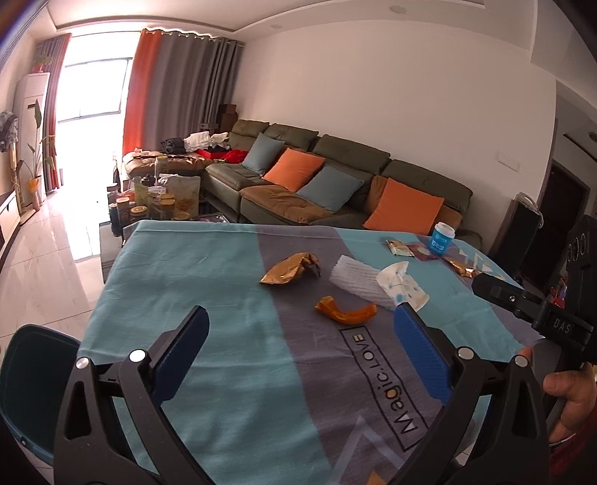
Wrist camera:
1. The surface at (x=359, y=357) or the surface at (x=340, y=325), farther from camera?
The surface at (x=340, y=325), it's more distant.
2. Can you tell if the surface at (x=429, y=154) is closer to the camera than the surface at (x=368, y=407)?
No.
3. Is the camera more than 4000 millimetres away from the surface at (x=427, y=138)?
No.
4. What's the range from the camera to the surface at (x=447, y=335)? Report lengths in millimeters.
Roughly 258 millimetres.
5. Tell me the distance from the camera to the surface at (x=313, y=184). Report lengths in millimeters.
The camera is 1755 millimetres from the surface at (x=313, y=184).
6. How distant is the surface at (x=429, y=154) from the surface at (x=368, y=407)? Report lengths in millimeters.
I get 1875 millimetres.
